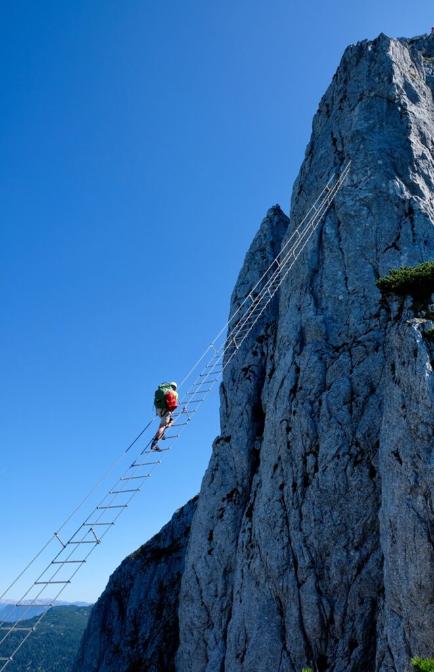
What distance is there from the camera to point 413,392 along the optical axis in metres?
19.5

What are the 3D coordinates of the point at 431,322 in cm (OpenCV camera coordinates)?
(891, -56, 2114)

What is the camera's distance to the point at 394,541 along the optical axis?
59.5 feet

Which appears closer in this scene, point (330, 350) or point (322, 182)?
point (330, 350)

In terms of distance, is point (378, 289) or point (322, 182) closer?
point (378, 289)

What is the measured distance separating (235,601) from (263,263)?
84.0 feet

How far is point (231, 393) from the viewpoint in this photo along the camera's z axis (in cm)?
3478

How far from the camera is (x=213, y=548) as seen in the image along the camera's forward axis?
92.1 feet

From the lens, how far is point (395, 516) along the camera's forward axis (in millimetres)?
18391

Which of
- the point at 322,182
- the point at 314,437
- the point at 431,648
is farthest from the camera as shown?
the point at 322,182

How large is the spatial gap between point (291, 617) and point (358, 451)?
7641 millimetres

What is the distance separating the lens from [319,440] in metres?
24.4

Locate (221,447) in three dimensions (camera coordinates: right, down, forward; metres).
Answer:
(0.29, 6.98, 31.67)

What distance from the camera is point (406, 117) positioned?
115ft

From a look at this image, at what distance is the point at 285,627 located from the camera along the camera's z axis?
2166 centimetres

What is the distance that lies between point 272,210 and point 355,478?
2909 centimetres

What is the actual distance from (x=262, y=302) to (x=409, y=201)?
42.4ft

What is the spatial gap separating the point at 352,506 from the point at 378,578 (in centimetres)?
297

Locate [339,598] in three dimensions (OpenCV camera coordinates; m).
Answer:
(5.04, 10.76, 20.84)

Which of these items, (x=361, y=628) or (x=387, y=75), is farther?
(x=387, y=75)

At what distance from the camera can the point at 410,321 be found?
69.7 ft

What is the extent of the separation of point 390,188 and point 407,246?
501 centimetres

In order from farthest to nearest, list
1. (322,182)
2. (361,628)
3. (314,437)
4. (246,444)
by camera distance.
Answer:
(322,182) > (246,444) > (314,437) > (361,628)
